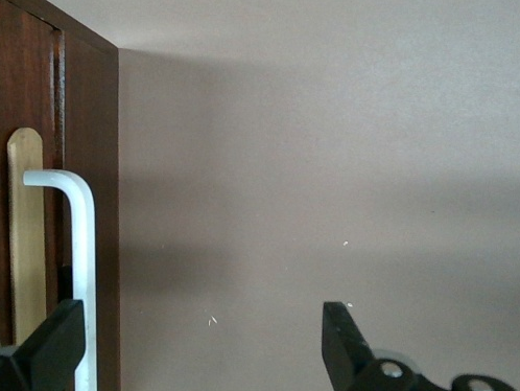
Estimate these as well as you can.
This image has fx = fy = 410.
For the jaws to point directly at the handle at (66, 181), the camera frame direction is up.
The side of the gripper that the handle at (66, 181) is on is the left.
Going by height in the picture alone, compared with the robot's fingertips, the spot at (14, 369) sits lower.
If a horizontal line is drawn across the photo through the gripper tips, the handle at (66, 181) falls above it.
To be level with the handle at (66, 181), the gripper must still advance 3.5 cm.
